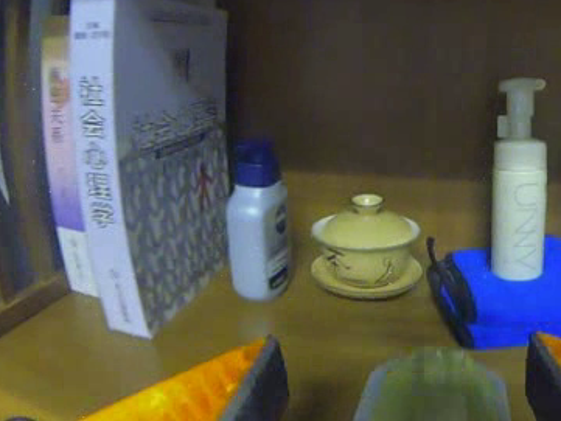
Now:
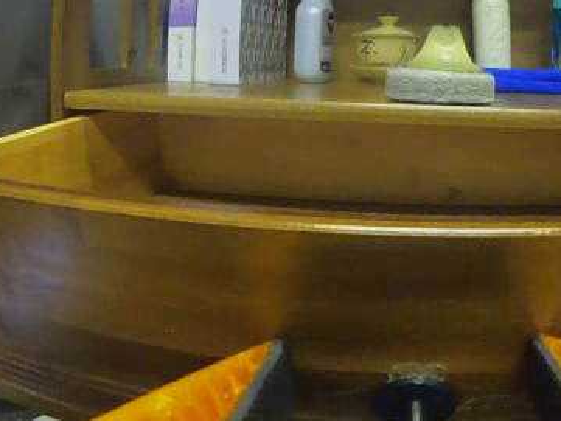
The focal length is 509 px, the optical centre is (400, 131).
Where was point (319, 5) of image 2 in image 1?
[260, 201]
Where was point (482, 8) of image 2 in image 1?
[507, 183]
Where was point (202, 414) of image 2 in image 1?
on the gripper
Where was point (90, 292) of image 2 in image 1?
out of view
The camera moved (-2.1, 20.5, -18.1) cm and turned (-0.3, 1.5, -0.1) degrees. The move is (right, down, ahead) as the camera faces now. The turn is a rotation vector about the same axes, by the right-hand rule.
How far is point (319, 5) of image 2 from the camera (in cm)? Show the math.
Same point in image 1: (260, 201)
Lens distortion: too large to triangulate
Estimated depth ≈ 51.2 cm
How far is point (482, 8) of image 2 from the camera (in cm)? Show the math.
Same point in image 1: (507, 183)
Lens distortion: too large to triangulate
Estimated depth ≈ 56.3 cm
